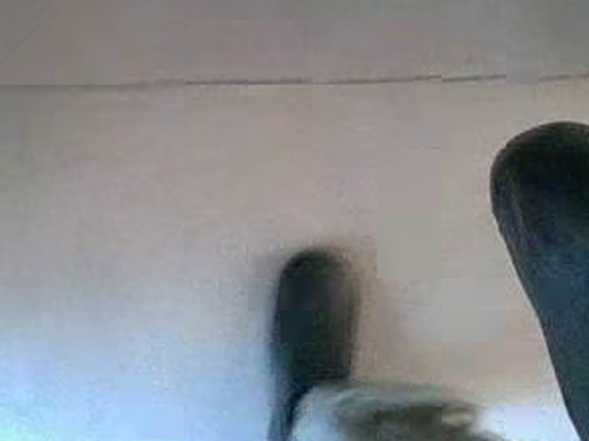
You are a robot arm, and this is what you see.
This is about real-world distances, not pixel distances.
Q: Checking: how far is the spot at (485,5) from the spot at (358,280)? A rough figure will do.
A: The spot at (358,280) lies at a distance from the spot at (485,5) of about 251 millimetres.
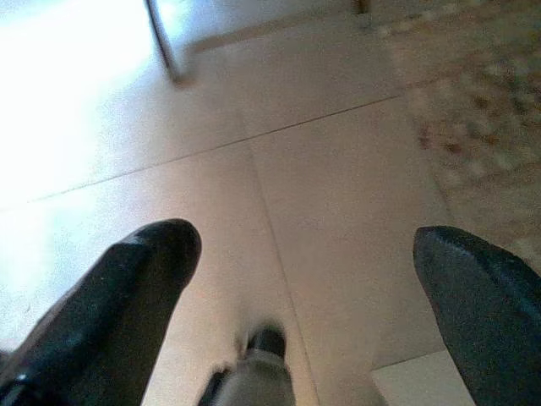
Q: Checking: how far is the spot at (467,299) from the spot at (237,122)? A rough figure will do.
A: The spot at (237,122) lies at a distance from the spot at (467,299) of about 652 millimetres.
